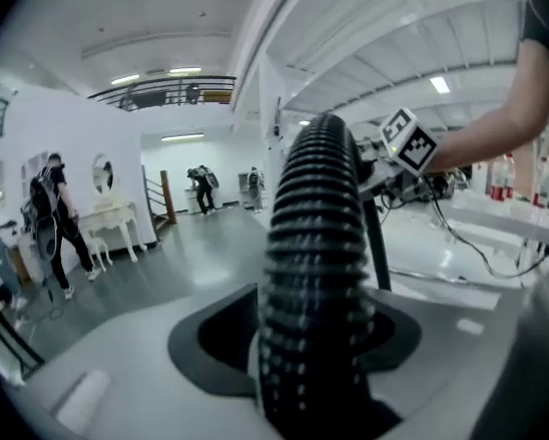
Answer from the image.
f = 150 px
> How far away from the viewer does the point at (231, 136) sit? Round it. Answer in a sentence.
It's roughly 4.5 meters from the lens.
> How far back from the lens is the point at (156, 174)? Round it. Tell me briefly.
Somewhere near 3.9 meters.
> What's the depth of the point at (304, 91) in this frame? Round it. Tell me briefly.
1.0 meters or so.
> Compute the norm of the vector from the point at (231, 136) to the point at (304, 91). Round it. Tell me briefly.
About 4.2 meters.
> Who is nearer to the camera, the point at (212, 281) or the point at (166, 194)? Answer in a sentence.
Pretty sure it's the point at (212, 281).
